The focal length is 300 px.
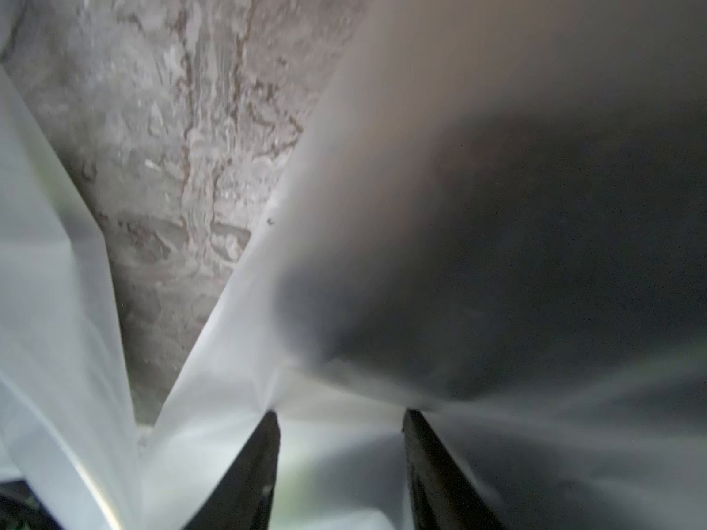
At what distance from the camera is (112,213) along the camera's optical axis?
16.5 centimetres

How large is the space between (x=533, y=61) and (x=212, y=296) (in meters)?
0.159

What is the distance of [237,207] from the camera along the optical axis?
136 millimetres

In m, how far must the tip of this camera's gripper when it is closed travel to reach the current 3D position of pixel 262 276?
0.073

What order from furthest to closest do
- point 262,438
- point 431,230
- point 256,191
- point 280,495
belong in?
point 280,495 → point 256,191 → point 431,230 → point 262,438

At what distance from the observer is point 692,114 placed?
0.269ft

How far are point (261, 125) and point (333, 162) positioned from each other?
0.036m

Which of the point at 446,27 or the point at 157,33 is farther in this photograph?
the point at 157,33

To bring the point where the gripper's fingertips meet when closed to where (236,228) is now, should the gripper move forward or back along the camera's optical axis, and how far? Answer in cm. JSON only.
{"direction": "forward", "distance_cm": 4.2}

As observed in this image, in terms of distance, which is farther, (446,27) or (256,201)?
(256,201)

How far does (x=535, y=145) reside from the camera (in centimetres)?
9.4

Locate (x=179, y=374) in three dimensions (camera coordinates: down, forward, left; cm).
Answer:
(5.9, 16.9, 10.0)

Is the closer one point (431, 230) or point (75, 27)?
point (431, 230)

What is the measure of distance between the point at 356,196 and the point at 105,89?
0.148 m

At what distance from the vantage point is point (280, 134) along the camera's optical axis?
12.2cm

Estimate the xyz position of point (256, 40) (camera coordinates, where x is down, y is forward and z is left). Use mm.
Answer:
(-85, 118, 39)

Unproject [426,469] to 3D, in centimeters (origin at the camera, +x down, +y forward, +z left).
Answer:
(4.8, 7.6, -1.8)

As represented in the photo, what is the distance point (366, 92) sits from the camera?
0.108 meters

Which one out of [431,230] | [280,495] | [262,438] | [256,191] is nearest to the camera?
[262,438]

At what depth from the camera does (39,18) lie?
0.156 metres

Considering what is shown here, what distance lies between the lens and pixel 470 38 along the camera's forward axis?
0.094 metres

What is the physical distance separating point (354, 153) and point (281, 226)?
0.143 feet

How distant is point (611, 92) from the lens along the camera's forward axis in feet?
0.283

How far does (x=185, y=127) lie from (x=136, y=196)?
0.050m

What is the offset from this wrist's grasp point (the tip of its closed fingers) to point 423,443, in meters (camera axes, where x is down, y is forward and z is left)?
(-0.005, -0.016, -0.021)

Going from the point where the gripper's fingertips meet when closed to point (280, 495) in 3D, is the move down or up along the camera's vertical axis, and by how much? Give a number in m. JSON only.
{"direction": "down", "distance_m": 0.063}

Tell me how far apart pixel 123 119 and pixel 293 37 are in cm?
10.4
